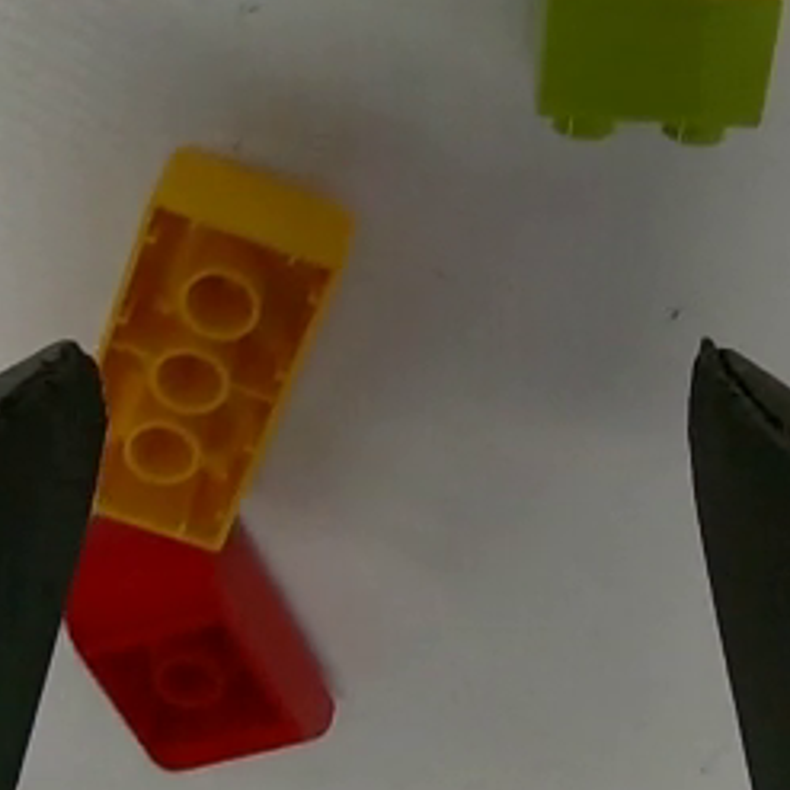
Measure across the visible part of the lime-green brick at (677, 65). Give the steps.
Actual span ≈ 3.2 cm
Opposite edges: (540, 58), (770, 70)
Span in the image = sqrt((770 - 540)^2 + (70 - 58)^2) = 230 px
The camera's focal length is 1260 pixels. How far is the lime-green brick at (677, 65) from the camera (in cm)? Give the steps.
Depth = focal length * actual span / span in the image = 1260 * 3.2 / 230 = 17.5 cm
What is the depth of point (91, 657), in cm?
23.7
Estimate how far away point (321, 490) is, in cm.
24.5
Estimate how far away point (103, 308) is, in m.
0.227
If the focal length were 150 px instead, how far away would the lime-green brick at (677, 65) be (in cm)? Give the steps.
Depth = focal length * actual span / span in the image = 150 * 3.2 / 230 = 2.1 cm
